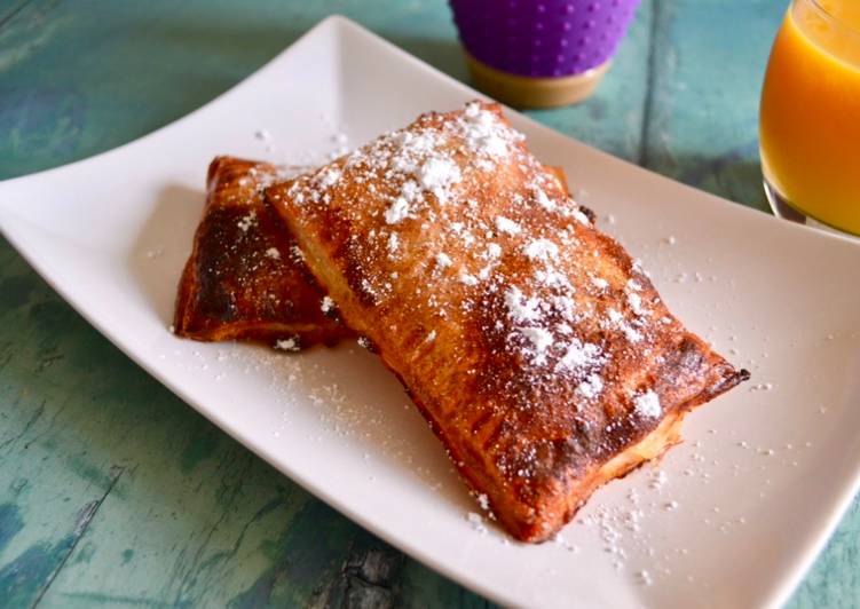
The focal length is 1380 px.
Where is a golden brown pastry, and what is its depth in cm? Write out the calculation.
Pixel: (503, 311)
Edges: (352, 153), (640, 463)
Size in pixels = √((640 − 352)² + (463 − 153)²) = 423 px
Real size ≈ 10.5 cm
Depth = focal length × real size / size in pixels = 1380 × 10.5 / 423 = 34.3 cm
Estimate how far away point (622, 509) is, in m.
0.329
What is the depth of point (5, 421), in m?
0.357
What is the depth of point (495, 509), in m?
0.325
